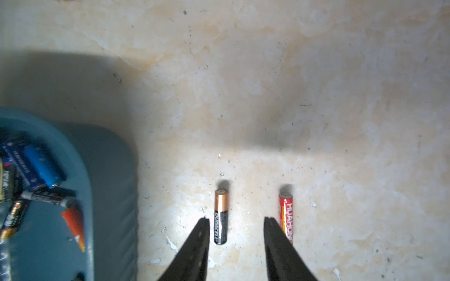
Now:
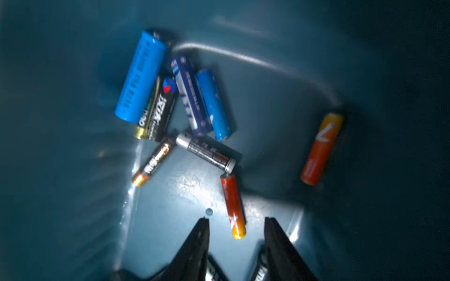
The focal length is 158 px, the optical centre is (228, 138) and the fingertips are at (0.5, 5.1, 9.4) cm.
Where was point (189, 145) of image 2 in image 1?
[32, 197]
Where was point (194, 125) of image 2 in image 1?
[27, 183]
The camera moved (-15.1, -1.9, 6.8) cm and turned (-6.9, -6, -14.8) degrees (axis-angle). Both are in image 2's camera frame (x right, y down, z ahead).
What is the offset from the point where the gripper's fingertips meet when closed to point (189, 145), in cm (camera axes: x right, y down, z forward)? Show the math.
Same point in image 1: (32, 197)
Lens distortion: small
Without the rotation = (32, 197) rotated by (6.9, 6, 14.8) degrees = (67, 128)
Parallax in x = 67 - 189 = -122 px
Pixels from centre = 67 - 228 = -161 px
Depth = (focal length * move right - pixels from centre * move ahead) / parallax = (158 * (-15.1) - (-161) * 6.8) / (-122) = (-2385.8 - (-1094.8)) / (-122) = -1291 / (-122) = 10.6 cm
Right of the camera = (x - centre x) * depth / focal length = (189 - 228) * 10.6 / 158 = -2.6 cm
Down from the camera = (y - centre y) * depth / focal length = (145 - 138) * 10.6 / 158 = 0.5 cm
From the fingertips = (right, down, depth) - fingertips = (-2.6, 0.5, 10.6) - (0.5, 5.1, 9.4) = (-3.1, -4.6, 1.2) cm
Between the fingers? no
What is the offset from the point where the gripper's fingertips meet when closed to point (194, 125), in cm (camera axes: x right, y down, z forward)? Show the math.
Same point in image 1: (27, 183)
Lens distortion: small
Without the rotation = (27, 183) rotated by (6.9, 6, 14.8) degrees = (65, 115)
Parallax in x = 65 - 194 = -129 px
Pixels from centre = 65 - 228 = -163 px
Depth = (focal length * move right - pixels from centre * move ahead) / parallax = (158 * (-15.1) - (-163) * 6.8) / (-129) = (-2385.8 - (-1108.4)) / (-129) = -1277.4 / (-129) = 9.9 cm
Right of the camera = (x - centre x) * depth / focal length = (194 - 228) * 9.9 / 158 = -2.1 cm
Down from the camera = (y - centre y) * depth / focal length = (125 - 138) * 9.9 / 158 = -0.8 cm
From the fingertips = (right, down, depth) - fingertips = (-2.1, -0.8, 9.9) - (0.5, 5.1, 9.4) = (-2.6, -5.9, 0.5) cm
Between the fingers? no
